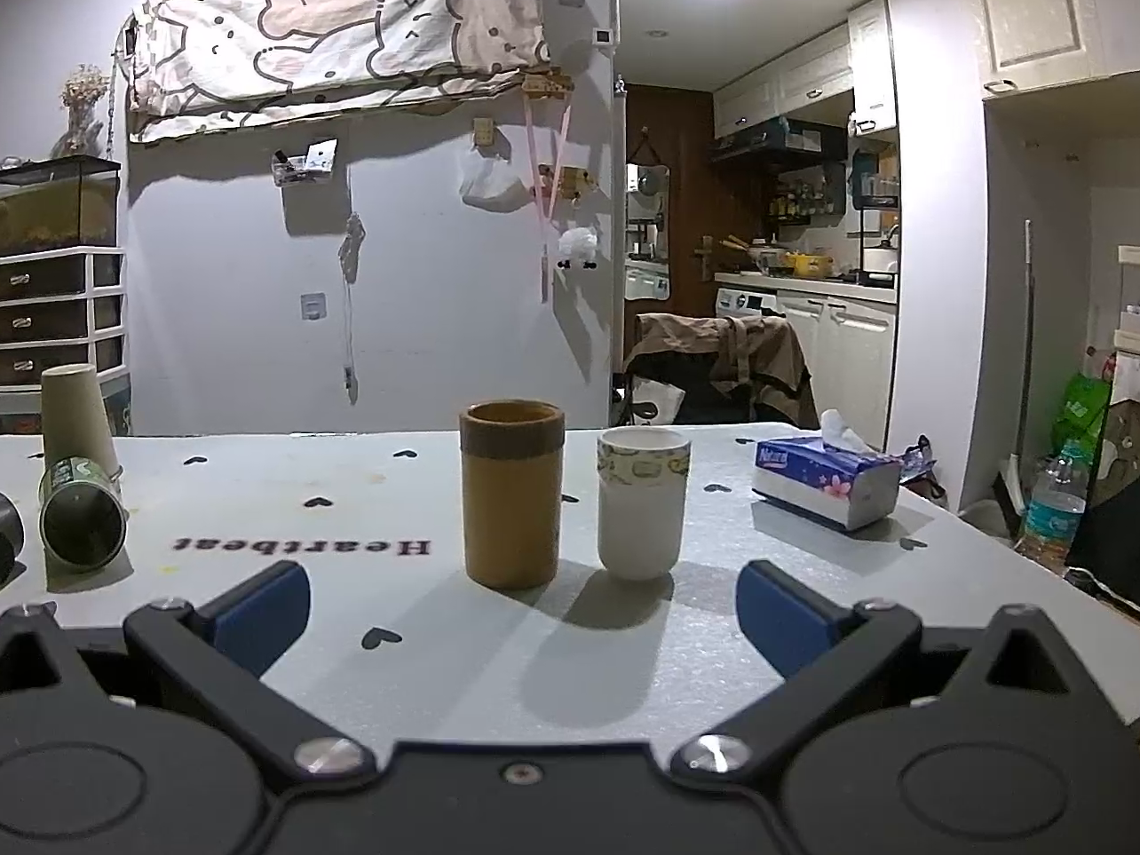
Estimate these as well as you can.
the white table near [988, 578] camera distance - 40 cm
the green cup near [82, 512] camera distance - 42 cm
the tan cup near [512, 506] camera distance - 43 cm
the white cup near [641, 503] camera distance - 42 cm
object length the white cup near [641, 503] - 11 cm
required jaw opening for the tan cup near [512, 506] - 7 cm
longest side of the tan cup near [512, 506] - 13 cm
